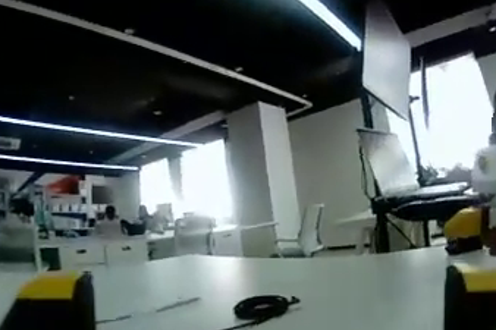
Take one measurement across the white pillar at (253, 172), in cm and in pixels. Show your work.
True size ≈ 98.7 cm
Opposite edges: (231, 176), (292, 167)
Apparent size = √((292 - 231)² + (176 - 167)²) = 62 px
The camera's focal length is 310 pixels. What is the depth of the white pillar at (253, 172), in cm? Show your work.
Distance from the camera = focal length × true size / apparent size = 310 × 98.7 / 62 = 493.5 cm
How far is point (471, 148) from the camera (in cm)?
393.7
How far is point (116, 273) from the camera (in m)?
0.871
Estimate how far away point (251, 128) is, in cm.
485.7
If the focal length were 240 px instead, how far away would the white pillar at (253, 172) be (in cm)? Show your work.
Distance from the camera = focal length × true size / apparent size = 240 × 98.7 / 62 = 382.1 cm
